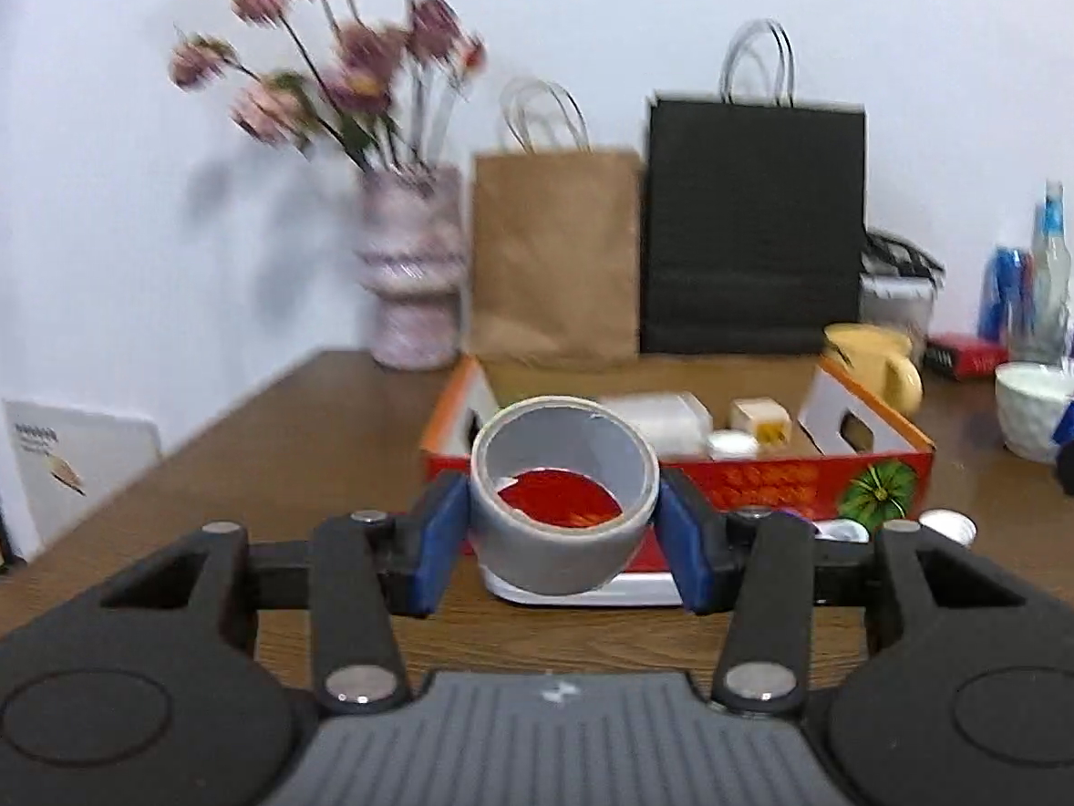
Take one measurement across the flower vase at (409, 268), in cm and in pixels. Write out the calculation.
True size ≈ 12.4 cm
Endpoints: (362, 268), (465, 268)
Size in the image = 465 - 362 = 103 px
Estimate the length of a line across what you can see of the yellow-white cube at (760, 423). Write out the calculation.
True size ≈ 5.3 cm
Endpoints: (730, 423), (790, 423)
Size in the image = 790 - 730 = 60 px
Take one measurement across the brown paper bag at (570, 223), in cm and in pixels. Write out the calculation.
True size ≈ 20.8 cm
Endpoints: (472, 221), (638, 226)
Size in the image = √((638 - 472)² + (226 - 221)²) = 166 px
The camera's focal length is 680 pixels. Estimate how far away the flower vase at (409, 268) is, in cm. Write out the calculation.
Depth = focal length · true size / size in the image = 680 · 12.4 / 103 = 81.9 cm
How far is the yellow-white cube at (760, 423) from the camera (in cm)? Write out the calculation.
Depth = focal length · true size / size in the image = 680 · 5.3 / 60 = 60.1 cm
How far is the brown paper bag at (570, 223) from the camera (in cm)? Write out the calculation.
Depth = focal length · true size / size in the image = 680 · 20.8 / 166 = 85.2 cm
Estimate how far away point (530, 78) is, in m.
0.840
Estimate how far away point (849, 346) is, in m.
0.650
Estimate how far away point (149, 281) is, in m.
0.939
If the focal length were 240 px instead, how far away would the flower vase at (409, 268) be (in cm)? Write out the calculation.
Depth = focal length · true size / size in the image = 240 · 12.4 / 103 = 28.9 cm
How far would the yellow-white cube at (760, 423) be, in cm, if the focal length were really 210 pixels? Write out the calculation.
Depth = focal length · true size / size in the image = 210 · 5.3 / 60 = 18.6 cm
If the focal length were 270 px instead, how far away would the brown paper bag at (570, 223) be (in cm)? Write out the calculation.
Depth = focal length · true size / size in the image = 270 · 20.8 / 166 = 33.8 cm
